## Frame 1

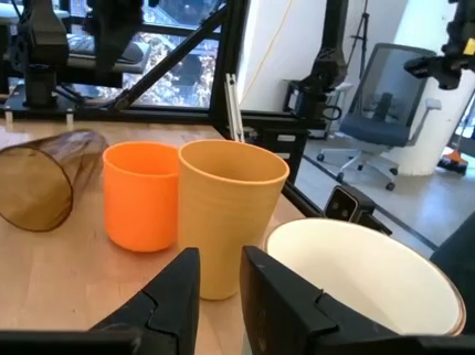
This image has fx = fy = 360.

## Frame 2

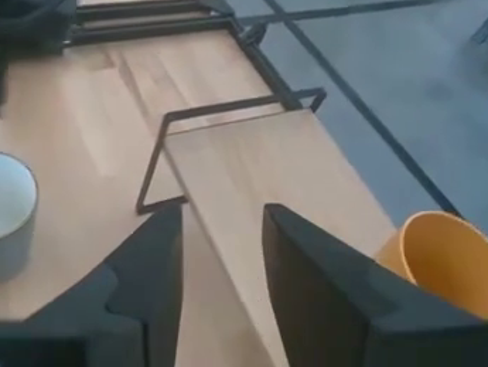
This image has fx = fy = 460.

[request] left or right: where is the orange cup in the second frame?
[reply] right
